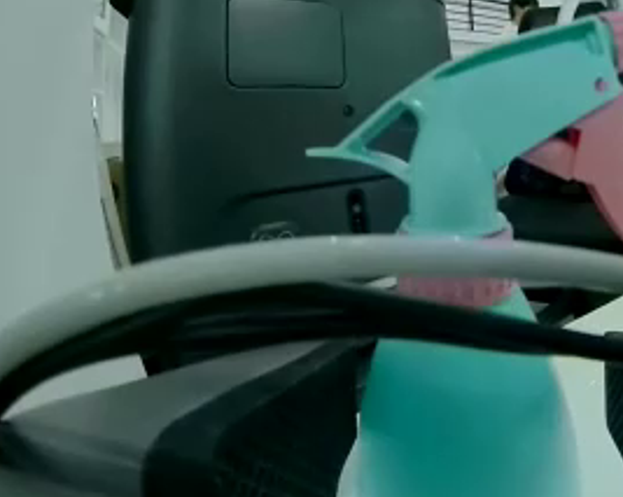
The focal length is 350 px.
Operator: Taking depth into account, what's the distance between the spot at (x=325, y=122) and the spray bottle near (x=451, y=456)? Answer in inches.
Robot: 17.3
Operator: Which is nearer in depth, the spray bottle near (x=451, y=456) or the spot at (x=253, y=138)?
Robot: spray bottle near (x=451, y=456)
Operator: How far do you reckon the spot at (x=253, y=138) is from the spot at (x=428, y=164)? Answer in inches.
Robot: 15.7
